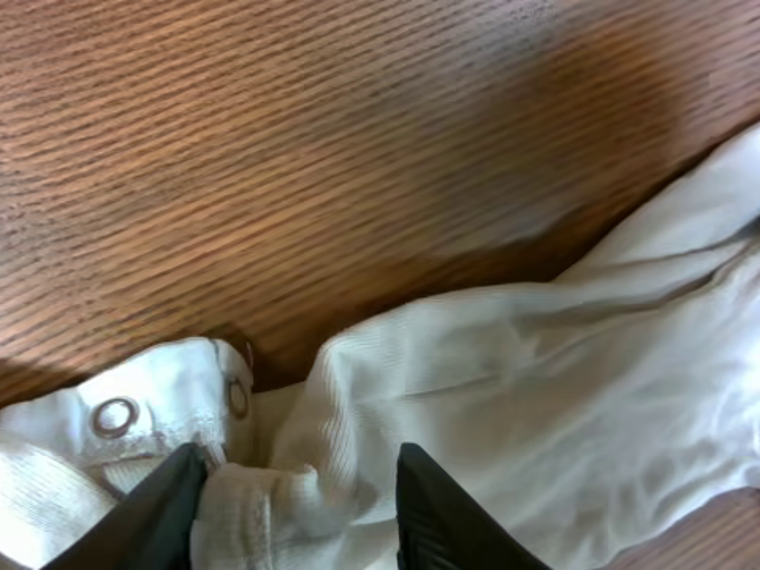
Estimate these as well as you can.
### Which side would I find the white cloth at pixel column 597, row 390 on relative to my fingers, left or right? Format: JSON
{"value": "right"}

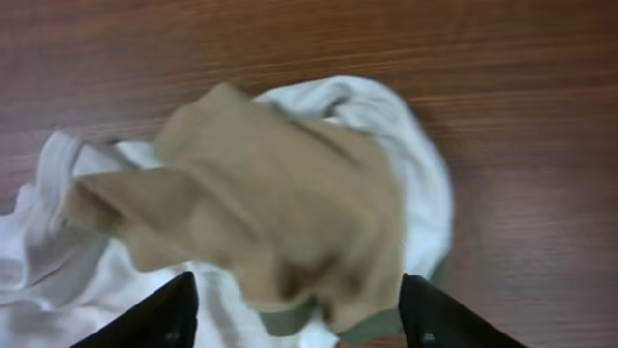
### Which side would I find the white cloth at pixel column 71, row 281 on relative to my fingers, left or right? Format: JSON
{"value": "left"}

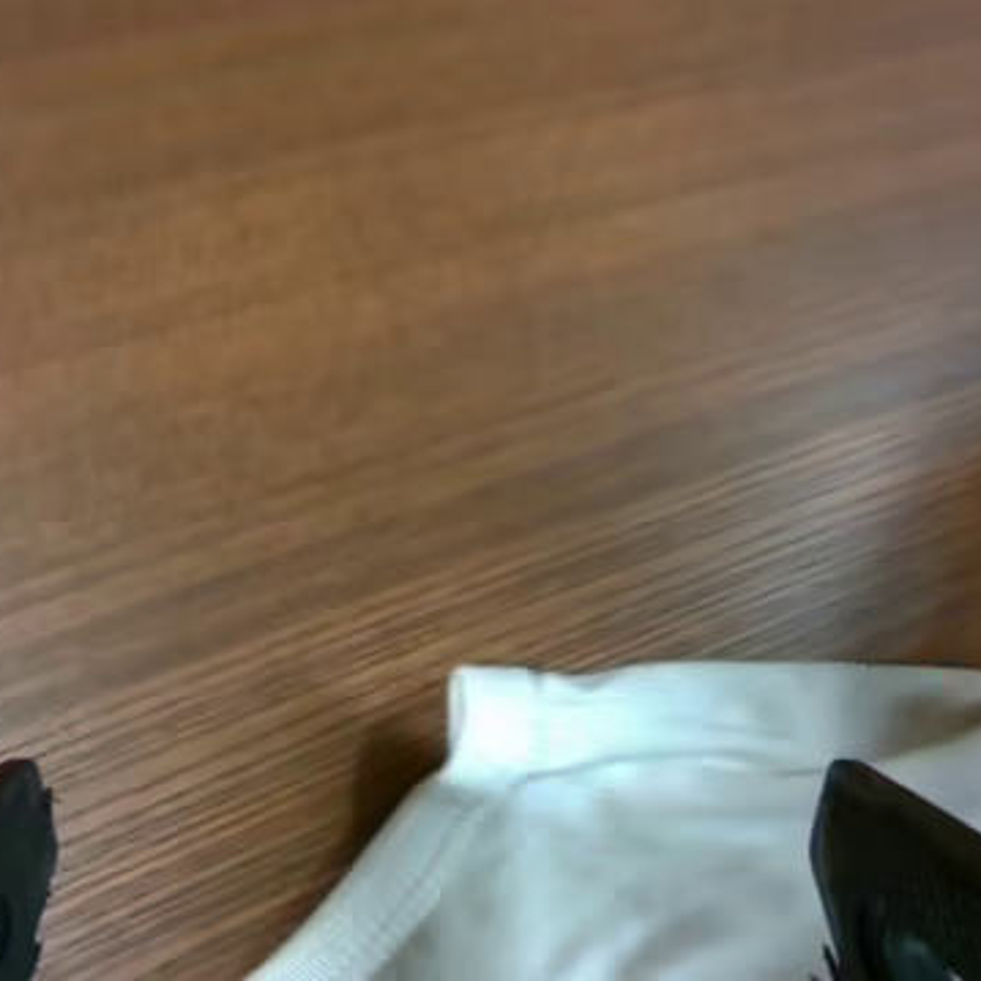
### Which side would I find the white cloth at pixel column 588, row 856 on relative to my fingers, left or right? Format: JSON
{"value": "right"}

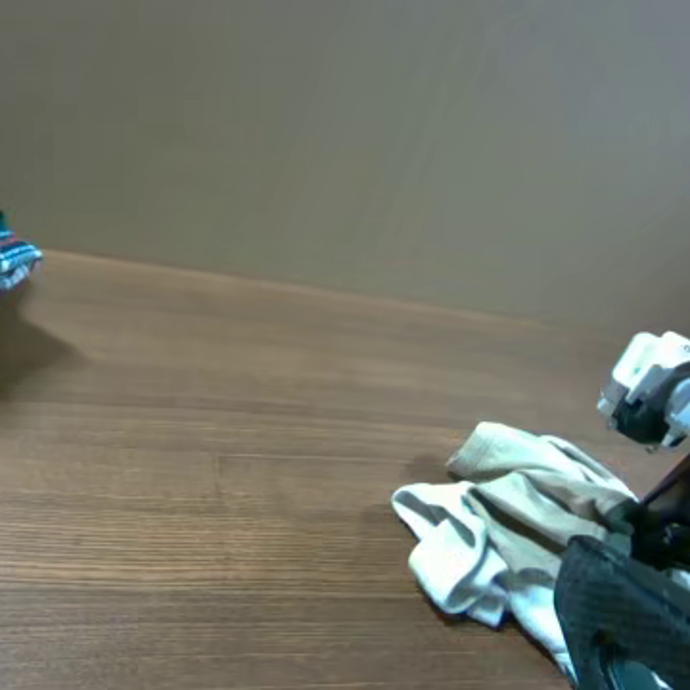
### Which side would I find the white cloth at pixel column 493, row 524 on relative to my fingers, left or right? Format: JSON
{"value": "right"}

